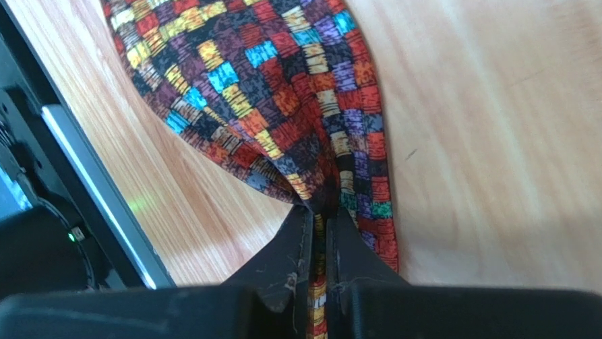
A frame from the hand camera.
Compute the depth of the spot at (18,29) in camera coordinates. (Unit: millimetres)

Somewhere near 268mm.

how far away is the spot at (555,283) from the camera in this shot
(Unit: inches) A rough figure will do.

The camera is 5in from the spot at (555,283).

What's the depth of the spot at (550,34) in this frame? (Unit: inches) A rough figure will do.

The depth is 4in.

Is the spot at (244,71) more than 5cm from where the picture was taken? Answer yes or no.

Yes.

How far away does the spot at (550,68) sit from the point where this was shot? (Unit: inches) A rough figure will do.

About 4in.

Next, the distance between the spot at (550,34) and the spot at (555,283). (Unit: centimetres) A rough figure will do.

My estimate is 7cm.

